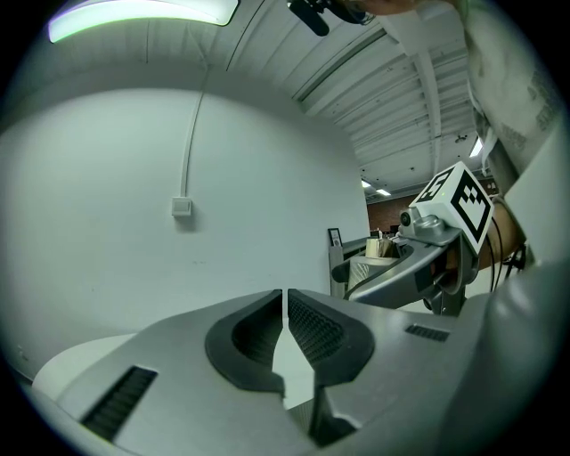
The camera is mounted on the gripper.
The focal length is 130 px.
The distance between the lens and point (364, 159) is 249.2 cm.
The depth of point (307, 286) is 95.1 cm.
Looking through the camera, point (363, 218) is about 162.5 cm away.
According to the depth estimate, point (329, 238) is 113.1 cm from the camera.
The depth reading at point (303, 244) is 95.5 cm.
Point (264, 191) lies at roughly 81.3 cm from the camera.
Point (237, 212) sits 70.2 cm from the camera.
